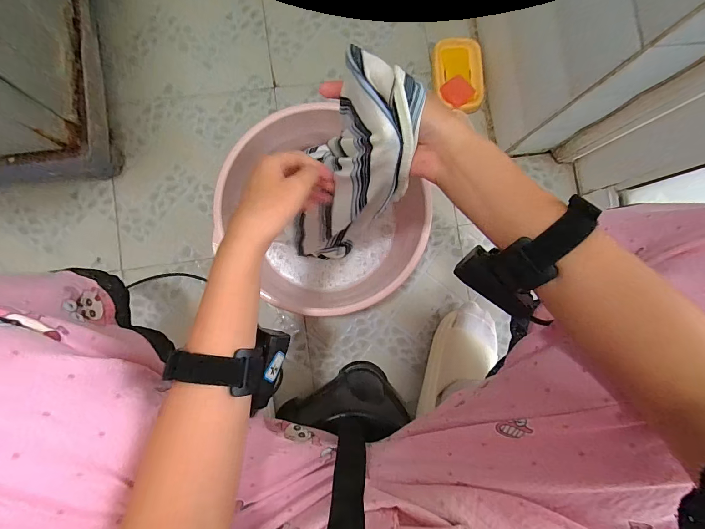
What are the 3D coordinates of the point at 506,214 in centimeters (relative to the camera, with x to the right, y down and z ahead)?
(11.7, -3.8, 25.3)

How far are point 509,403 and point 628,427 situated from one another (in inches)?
3.39

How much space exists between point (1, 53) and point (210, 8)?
1.151ft

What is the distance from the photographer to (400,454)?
0.336m

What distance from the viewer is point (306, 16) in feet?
2.050

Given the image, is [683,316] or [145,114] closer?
[683,316]

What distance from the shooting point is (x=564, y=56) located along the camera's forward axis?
43.3 centimetres

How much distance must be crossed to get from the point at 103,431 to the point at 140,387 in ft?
0.126

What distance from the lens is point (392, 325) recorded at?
0.597m

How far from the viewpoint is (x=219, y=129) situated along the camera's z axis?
0.605m

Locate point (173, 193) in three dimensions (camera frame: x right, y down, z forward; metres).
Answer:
(-0.318, -0.126, 0.593)

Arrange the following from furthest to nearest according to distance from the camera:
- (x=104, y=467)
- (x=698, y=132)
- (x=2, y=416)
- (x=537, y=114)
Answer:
(x=537, y=114) → (x=698, y=132) → (x=104, y=467) → (x=2, y=416)

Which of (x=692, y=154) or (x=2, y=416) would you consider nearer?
(x=2, y=416)

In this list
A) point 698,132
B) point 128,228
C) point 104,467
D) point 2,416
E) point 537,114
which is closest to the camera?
point 2,416

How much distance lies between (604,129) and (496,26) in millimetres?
258

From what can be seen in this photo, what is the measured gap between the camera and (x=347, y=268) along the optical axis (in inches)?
23.16

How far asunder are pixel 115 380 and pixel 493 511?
318 millimetres

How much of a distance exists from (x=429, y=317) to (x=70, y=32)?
0.728 meters

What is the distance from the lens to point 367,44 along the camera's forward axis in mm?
627

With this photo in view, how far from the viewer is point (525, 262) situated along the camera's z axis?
0.784ft

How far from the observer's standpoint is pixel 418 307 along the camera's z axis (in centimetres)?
60.4

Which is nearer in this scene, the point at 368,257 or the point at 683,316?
the point at 683,316

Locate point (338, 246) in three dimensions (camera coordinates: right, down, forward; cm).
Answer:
(-2.5, -3.1, 57.8)
